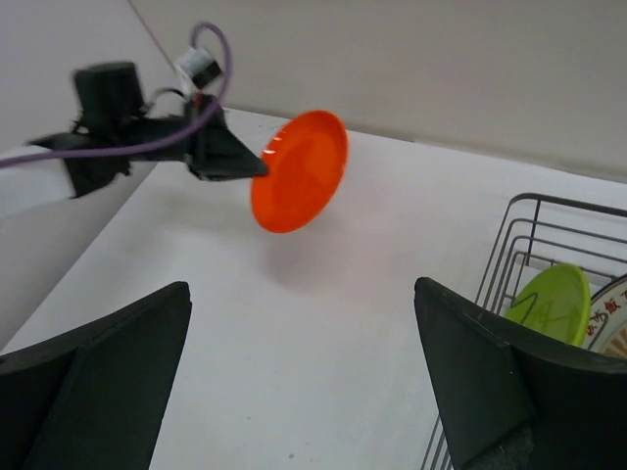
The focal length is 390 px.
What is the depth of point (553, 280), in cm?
37.3
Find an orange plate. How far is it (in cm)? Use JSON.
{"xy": [306, 156], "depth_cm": 45.2}
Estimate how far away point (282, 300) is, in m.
0.545
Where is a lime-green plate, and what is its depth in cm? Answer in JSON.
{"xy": [552, 305], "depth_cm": 35.6}
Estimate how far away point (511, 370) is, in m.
0.074
